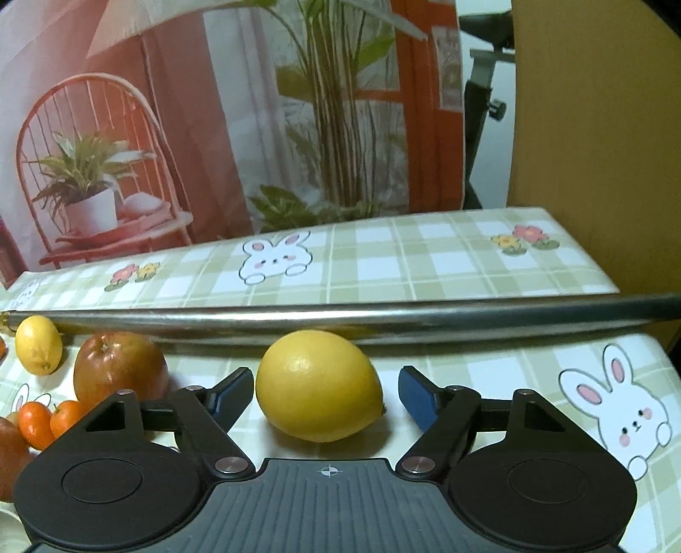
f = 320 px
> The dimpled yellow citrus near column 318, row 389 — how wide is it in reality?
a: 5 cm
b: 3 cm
a
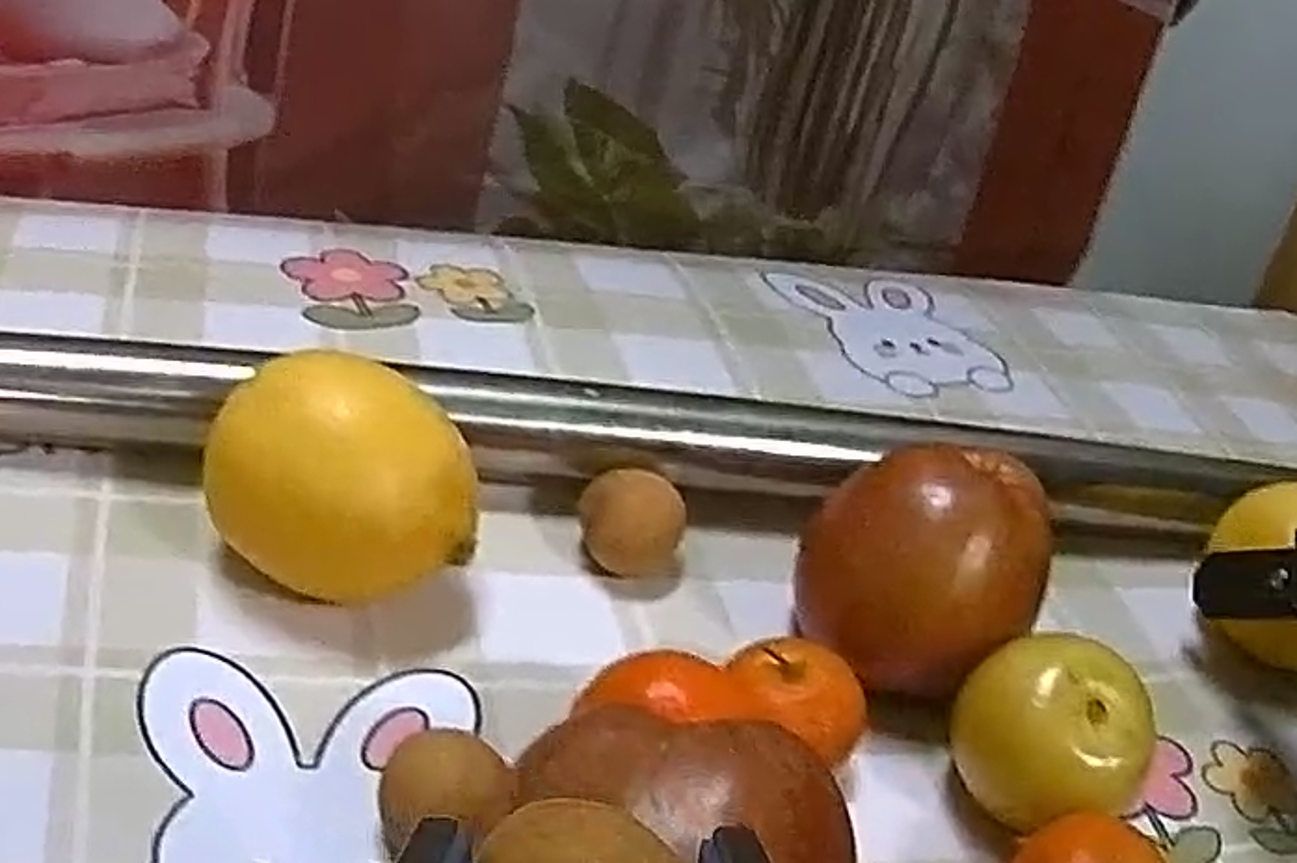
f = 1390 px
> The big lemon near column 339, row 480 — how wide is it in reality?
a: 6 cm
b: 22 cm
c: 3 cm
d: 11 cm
a
